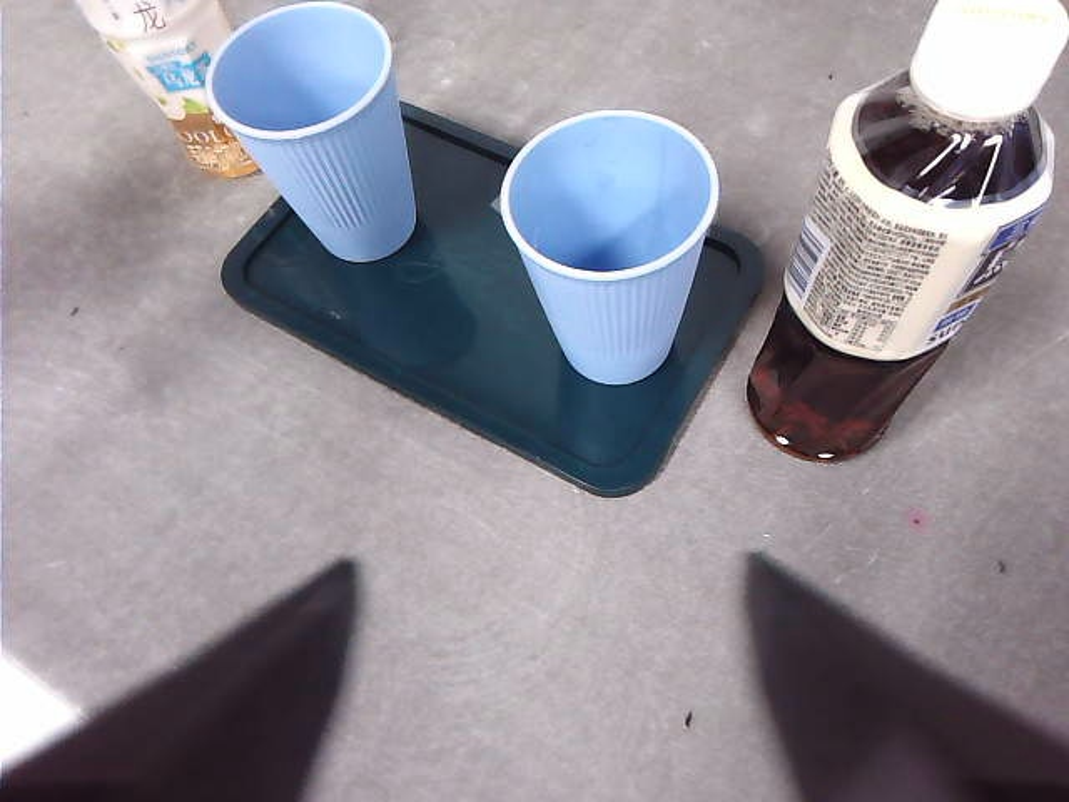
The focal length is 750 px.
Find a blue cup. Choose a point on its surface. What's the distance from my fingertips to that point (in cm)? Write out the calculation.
Where the fingertips would meet: pixel (554, 579), depth ≈ 12.3 cm
Blue cup: pixel (303, 84), depth ≈ 37.4 cm
Ahead = object depth - fingertip depth = 37.4 - 12.3 = 25.1 cm
Right of the fingertips ≈ -12.2 cm
Down from the fingertips ≈ -18.5 cm
Total distance = √(ahead² + right² + down²) = √(25.1² + (-12.2)² + (-18.5)²) = 33.5 cm
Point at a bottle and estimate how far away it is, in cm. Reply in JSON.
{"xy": [932, 187], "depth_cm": 19.4}
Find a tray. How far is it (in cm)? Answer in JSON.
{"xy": [440, 321], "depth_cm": 39.8}
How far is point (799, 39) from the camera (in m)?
0.47
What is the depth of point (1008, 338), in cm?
36.6
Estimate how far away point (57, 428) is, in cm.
39.6
